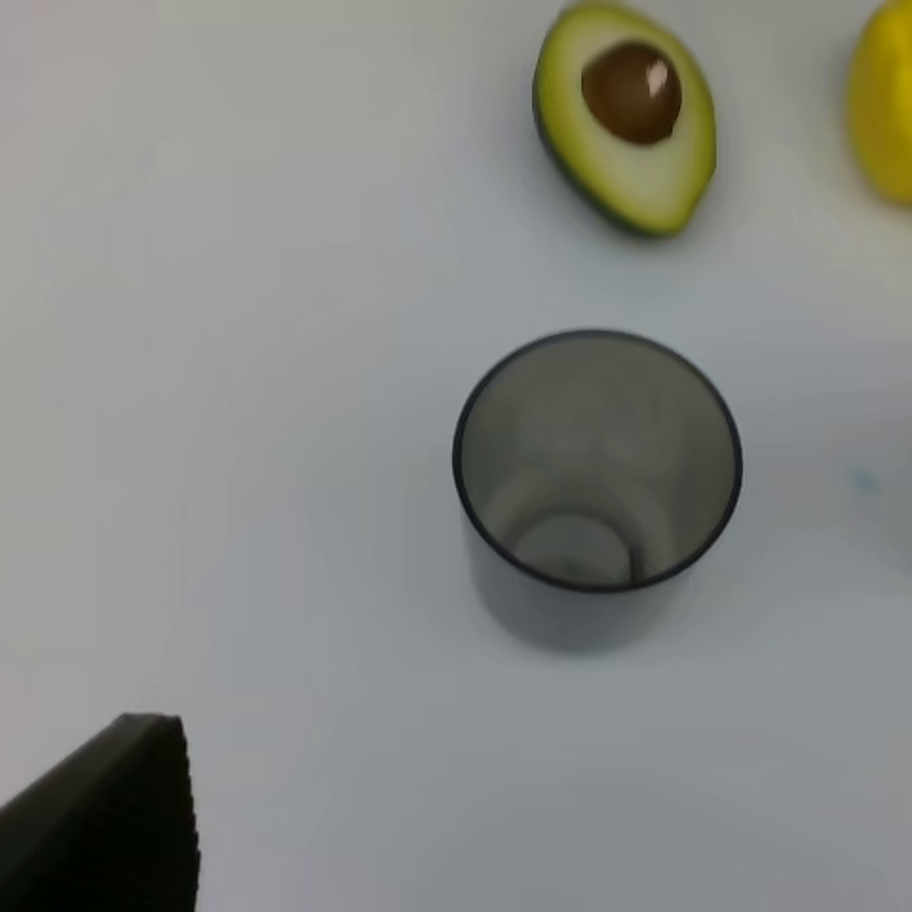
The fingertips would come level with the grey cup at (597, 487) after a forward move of 22.2 cm.
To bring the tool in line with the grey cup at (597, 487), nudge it right.
